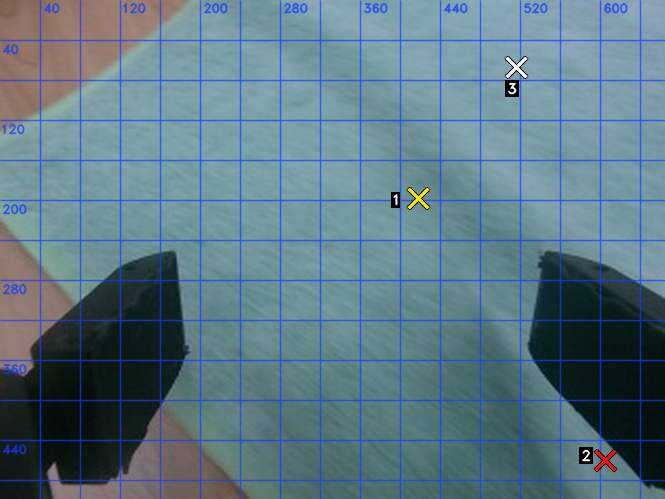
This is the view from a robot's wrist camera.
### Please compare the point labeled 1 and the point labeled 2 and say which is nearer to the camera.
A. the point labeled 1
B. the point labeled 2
B.

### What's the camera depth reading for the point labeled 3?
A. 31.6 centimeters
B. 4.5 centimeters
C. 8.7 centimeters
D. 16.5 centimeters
D.

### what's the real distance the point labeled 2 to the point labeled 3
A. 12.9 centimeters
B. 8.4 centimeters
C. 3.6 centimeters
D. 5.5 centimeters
A.

